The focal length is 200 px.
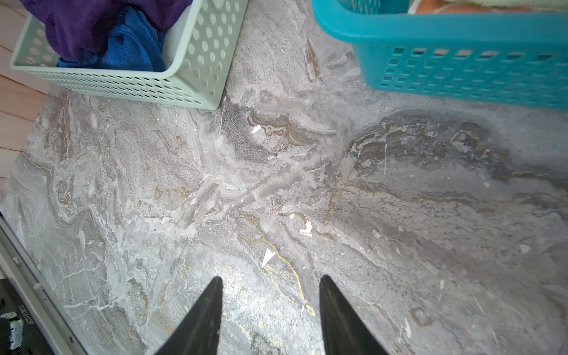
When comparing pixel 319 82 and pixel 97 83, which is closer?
pixel 319 82

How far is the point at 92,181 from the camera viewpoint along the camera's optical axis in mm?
312

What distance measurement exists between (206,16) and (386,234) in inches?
10.09

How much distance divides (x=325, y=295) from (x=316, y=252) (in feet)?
0.347

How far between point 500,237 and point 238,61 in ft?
0.979

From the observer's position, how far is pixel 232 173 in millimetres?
231

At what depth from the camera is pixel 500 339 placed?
0.138 m

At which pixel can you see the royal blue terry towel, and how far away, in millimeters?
(132, 46), 264 millimeters

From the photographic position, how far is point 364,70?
0.162 metres

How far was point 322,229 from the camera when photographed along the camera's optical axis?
188mm

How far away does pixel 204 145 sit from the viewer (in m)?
0.251

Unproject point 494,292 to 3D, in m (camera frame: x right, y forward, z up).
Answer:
(0.161, 0.143, -0.079)

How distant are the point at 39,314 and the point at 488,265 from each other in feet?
1.810

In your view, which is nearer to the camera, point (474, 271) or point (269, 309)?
point (474, 271)

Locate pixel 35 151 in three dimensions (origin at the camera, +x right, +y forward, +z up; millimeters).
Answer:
(-456, 384, 41)

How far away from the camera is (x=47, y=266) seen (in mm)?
314

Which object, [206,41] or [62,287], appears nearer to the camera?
[206,41]

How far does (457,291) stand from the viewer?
149 mm
